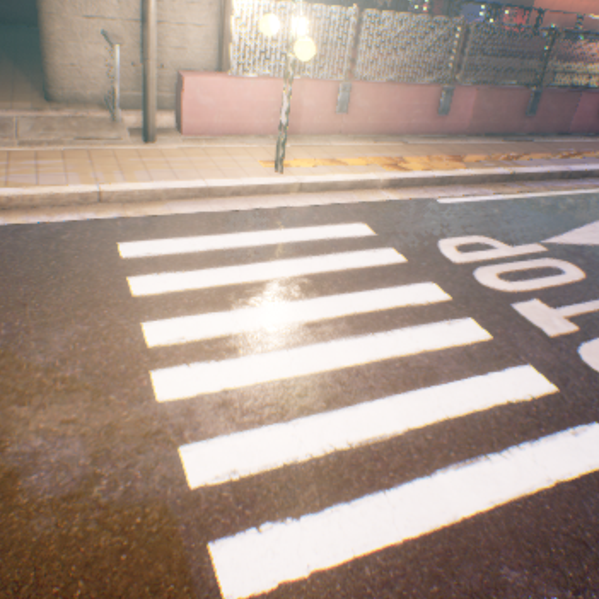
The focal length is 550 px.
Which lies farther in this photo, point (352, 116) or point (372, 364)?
point (352, 116)

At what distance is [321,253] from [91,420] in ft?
11.0

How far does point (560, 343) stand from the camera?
17.8 feet

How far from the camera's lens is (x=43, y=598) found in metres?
2.93

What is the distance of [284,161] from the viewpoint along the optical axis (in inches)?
333

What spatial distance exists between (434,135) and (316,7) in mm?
3728

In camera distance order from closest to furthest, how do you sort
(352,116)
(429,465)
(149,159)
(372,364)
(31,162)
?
(429,465) → (372,364) → (31,162) → (149,159) → (352,116)

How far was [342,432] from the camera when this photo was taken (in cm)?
411

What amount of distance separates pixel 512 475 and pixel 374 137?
7.53 m

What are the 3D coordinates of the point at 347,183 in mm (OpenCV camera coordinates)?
(719, -1788, 8096)

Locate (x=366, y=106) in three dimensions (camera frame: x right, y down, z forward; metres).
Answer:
(1.25, -3.65, 9.88)

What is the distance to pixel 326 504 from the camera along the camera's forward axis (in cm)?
359

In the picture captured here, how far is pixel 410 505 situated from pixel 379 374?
1243 millimetres

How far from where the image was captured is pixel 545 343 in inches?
212

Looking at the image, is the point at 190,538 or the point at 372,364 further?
the point at 372,364

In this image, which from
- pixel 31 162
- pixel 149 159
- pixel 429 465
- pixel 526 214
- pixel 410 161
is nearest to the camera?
pixel 429 465

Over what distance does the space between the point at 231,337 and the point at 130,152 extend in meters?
4.43

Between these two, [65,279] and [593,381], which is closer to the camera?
[593,381]

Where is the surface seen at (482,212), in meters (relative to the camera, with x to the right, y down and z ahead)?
(2.75, -1.35, 8.15)

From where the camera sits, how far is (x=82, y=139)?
316 inches

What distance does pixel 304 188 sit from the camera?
7.84 meters

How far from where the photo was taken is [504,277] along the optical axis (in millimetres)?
6461

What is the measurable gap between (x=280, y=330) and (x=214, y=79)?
17.4 feet
